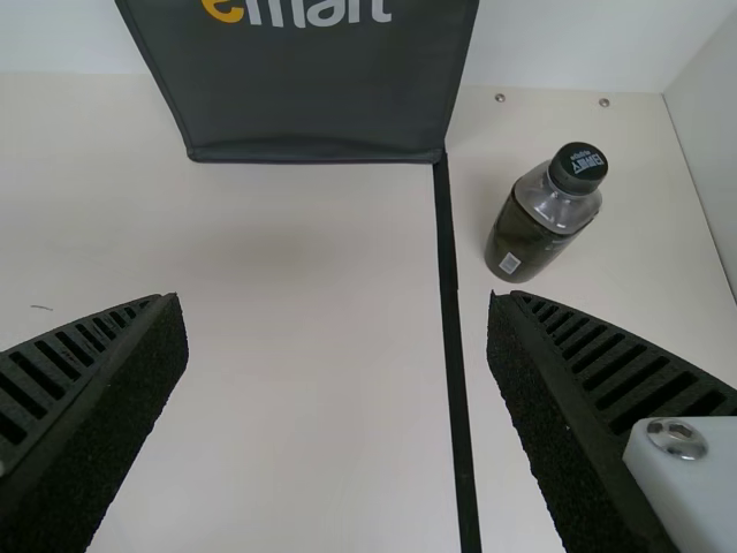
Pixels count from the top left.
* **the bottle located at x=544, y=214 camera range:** 14.5 in.
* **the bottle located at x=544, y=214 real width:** 2.7 in.
